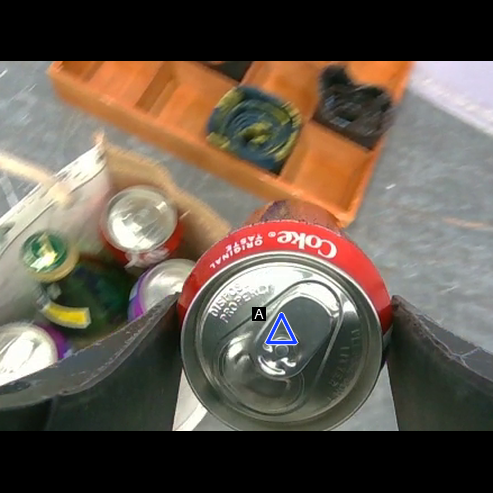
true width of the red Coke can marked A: 2.4 in
